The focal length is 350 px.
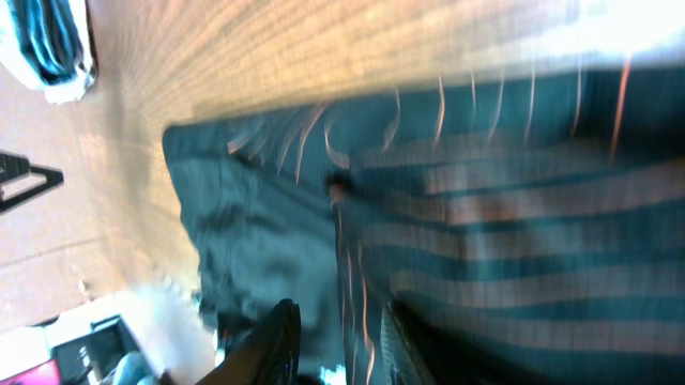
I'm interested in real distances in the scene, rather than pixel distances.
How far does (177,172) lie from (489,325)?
0.693 ft

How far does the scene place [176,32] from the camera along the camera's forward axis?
263 mm

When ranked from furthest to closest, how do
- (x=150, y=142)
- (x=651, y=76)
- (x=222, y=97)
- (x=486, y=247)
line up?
(x=150, y=142) > (x=222, y=97) > (x=486, y=247) > (x=651, y=76)

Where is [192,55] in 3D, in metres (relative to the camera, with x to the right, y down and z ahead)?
(-0.107, -0.099, 0.250)

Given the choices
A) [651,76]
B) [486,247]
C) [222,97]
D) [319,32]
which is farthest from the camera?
[222,97]

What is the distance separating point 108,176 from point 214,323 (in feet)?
1.405

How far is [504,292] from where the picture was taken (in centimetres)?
9.9

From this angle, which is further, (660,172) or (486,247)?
(486,247)

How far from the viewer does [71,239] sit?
0.793 m

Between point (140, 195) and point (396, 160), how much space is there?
0.418m

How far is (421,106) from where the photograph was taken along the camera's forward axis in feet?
0.382

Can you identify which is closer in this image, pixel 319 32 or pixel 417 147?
pixel 417 147

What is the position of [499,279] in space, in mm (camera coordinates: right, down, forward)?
(46, 26, 100)

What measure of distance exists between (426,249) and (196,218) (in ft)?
0.564

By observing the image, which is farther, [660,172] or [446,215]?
[446,215]

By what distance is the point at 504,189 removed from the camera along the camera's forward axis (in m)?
0.100

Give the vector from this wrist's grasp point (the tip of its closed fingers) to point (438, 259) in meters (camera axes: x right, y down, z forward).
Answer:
(0.032, -0.013, 0.017)

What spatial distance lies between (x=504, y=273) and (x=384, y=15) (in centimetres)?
9.7

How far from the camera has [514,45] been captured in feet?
0.321

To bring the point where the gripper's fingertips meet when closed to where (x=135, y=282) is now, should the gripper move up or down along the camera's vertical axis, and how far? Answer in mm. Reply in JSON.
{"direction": "down", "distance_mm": 118}

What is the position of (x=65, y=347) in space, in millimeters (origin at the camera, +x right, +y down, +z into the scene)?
(-2151, 1226, 2701)

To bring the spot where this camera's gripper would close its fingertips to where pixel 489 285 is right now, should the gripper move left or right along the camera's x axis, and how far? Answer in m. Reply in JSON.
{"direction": "right", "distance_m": 0.044}

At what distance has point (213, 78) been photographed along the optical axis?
232 mm

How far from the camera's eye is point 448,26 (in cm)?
11.0

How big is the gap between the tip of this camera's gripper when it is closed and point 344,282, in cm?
4.8

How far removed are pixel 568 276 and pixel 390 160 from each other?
6.4 centimetres

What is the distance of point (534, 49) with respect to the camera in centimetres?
9.4
